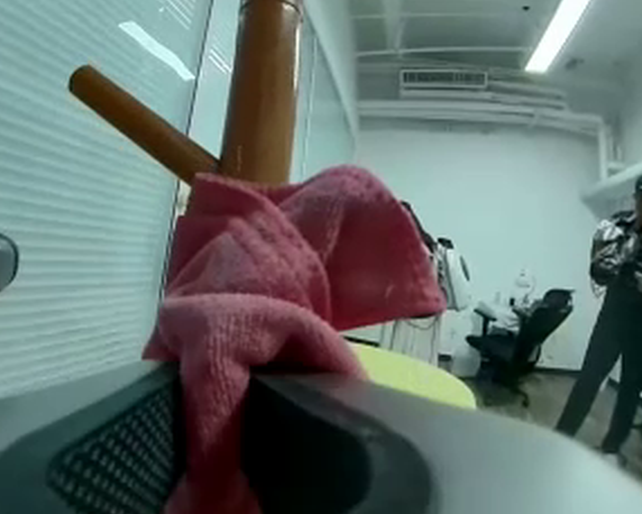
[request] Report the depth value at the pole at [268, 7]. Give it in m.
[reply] The camera is 0.136 m from the pole at [268, 7].
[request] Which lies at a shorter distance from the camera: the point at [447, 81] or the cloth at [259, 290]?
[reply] That's the cloth at [259, 290].
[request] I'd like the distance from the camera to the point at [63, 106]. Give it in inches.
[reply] The camera is 15.6 in from the point at [63, 106].
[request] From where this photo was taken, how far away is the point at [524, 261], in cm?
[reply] About 352.7 cm from the camera.
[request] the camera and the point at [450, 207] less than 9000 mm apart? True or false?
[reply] True.
